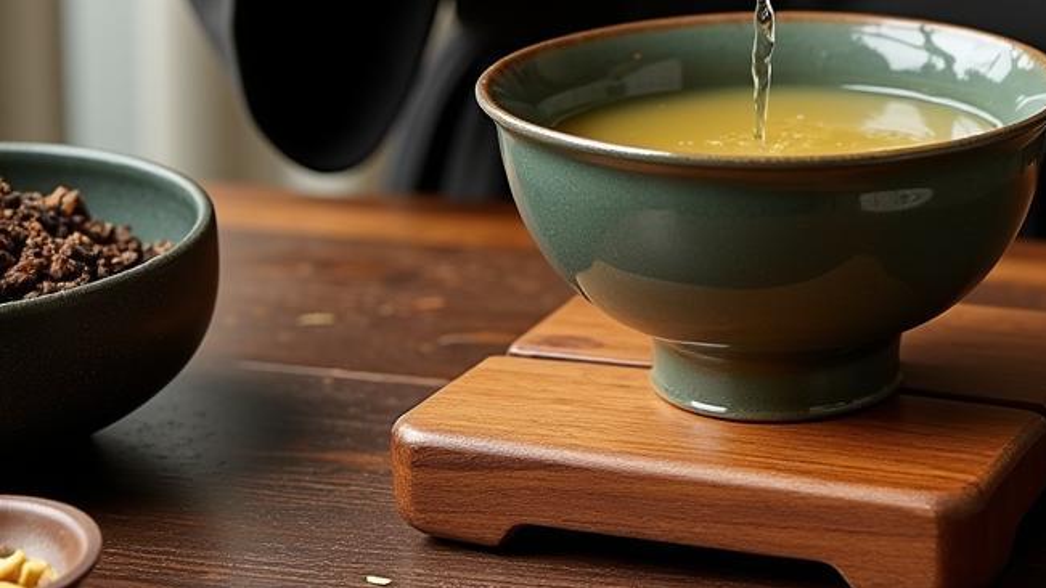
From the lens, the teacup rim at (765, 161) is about 27.2 inches away.
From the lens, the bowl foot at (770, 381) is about 28.9 inches away.
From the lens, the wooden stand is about 27.8 inches away.
